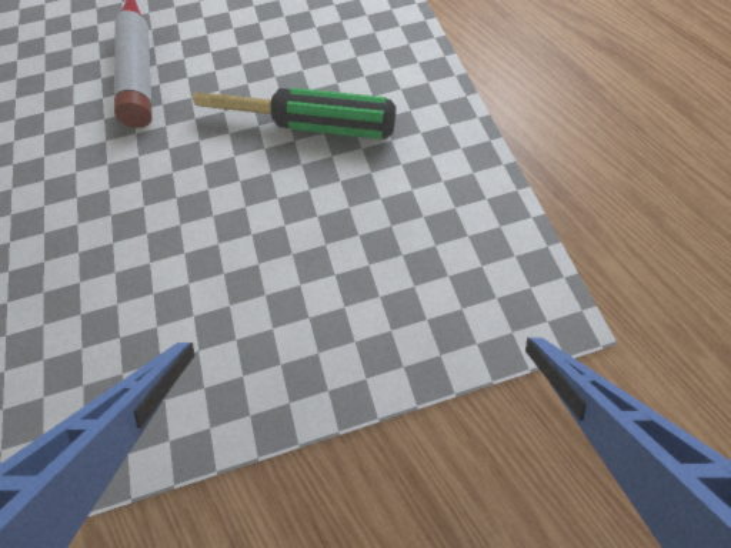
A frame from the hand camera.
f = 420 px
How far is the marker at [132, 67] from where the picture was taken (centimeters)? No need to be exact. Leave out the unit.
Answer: 22
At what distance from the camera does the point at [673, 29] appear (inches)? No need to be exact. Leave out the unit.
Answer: 10
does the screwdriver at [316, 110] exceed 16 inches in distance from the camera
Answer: No.
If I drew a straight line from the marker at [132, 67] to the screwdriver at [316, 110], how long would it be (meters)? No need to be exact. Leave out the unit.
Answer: 0.11
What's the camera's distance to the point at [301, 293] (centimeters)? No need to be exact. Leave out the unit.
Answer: 19
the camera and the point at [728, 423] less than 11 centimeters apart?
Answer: No.
